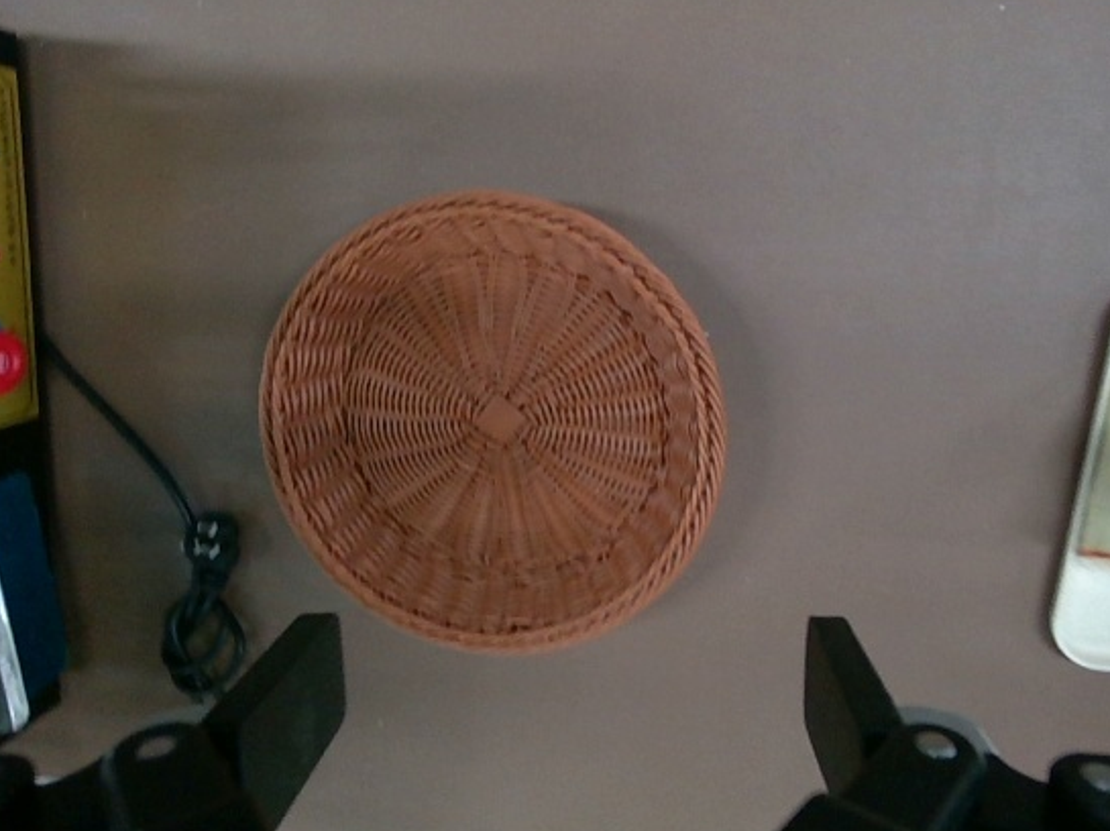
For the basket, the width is 0.292 meters.
